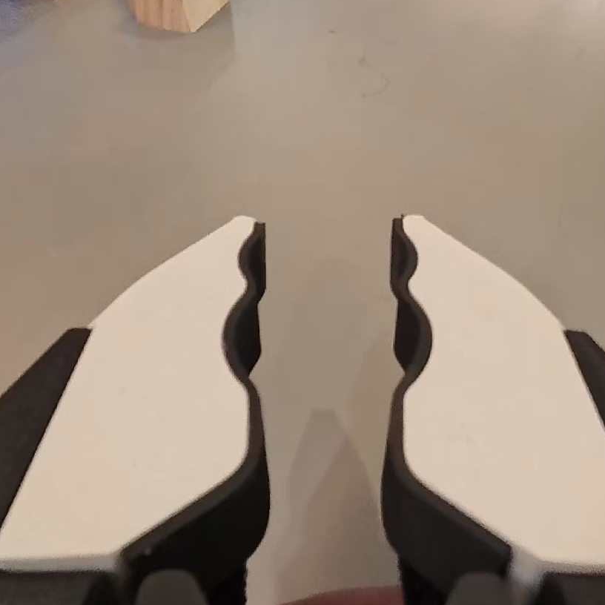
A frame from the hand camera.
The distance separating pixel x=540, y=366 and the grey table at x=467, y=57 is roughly 242 mm.
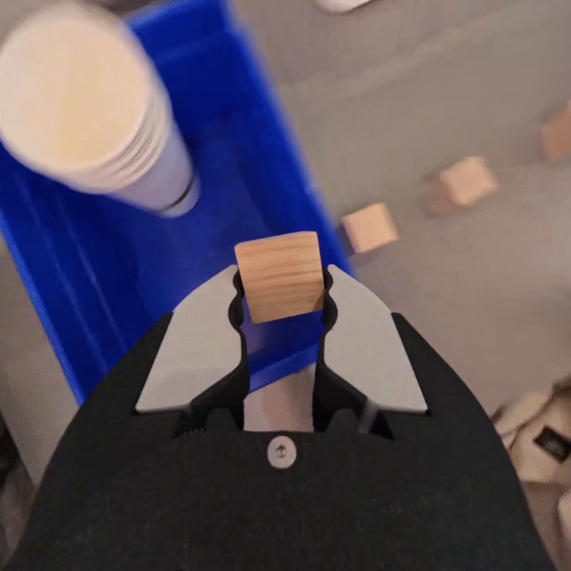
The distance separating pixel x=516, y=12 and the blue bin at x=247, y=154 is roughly 347 mm.
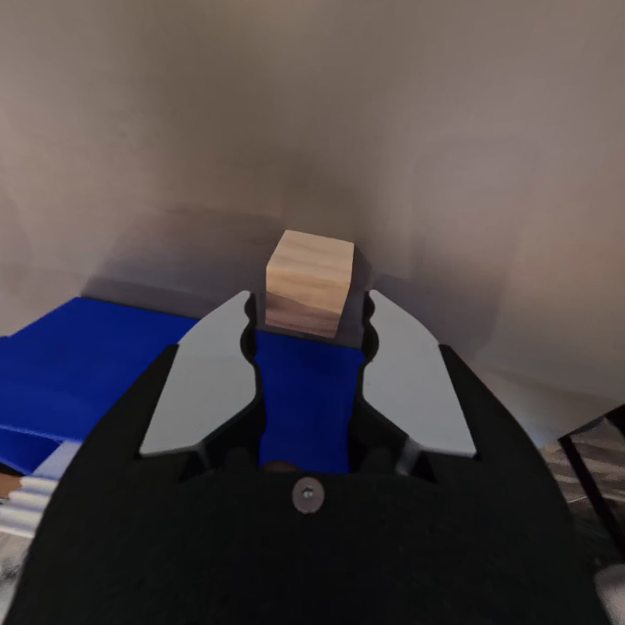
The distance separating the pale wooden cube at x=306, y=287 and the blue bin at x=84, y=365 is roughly 146 mm.
